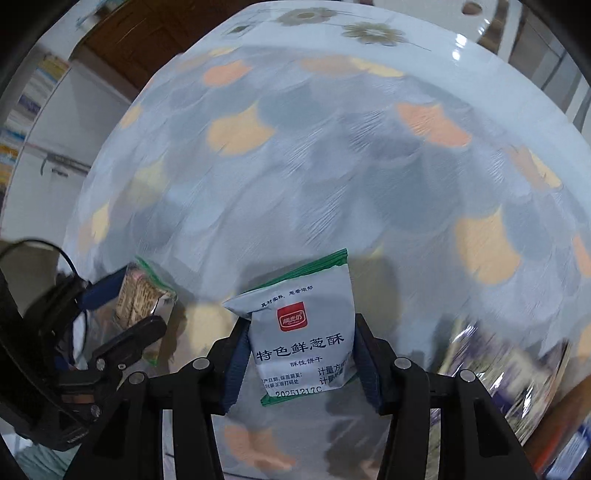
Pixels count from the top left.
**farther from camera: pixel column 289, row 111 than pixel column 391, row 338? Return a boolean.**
true

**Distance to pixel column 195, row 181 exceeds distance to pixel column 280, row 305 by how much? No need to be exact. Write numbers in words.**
five centimetres

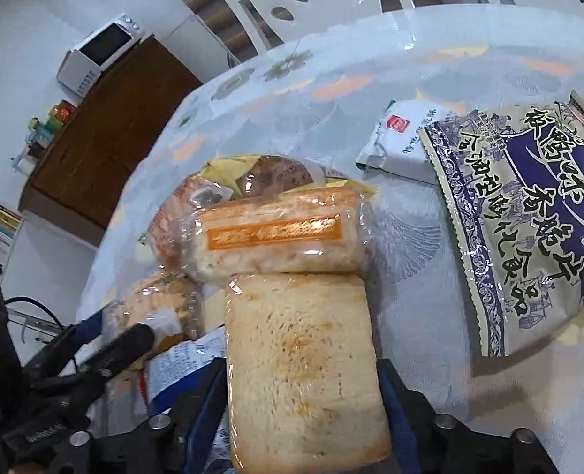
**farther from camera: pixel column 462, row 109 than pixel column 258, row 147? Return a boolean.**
false

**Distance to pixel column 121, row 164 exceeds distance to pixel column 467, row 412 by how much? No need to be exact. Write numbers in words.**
one hundred four centimetres

